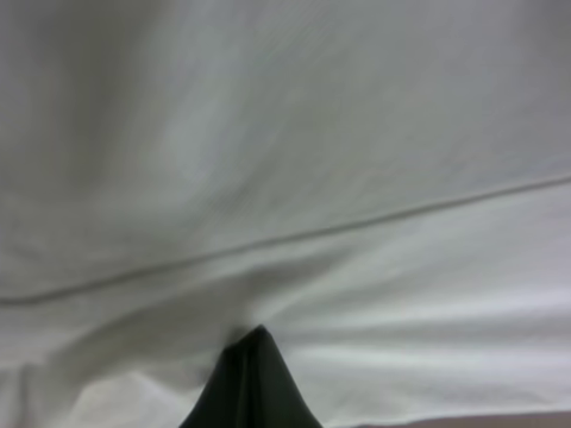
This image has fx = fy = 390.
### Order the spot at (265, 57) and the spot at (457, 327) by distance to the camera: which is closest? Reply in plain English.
The spot at (265, 57) is closer.

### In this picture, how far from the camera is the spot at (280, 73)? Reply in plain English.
0.07 m.

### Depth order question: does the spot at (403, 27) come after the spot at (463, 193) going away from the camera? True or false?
False

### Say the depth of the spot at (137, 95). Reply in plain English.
Estimated at 0.07 m.

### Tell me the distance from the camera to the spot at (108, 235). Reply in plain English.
Roughly 0.08 m.

